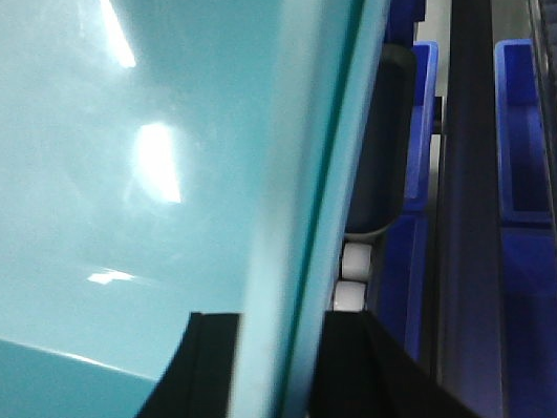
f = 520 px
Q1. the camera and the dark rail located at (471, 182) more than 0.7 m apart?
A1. No.

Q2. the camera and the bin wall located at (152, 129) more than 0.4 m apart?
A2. No.

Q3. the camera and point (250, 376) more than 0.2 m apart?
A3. No.

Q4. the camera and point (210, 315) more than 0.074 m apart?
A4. Yes.

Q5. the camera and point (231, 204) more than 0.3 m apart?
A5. No.

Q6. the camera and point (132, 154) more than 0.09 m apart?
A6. Yes.

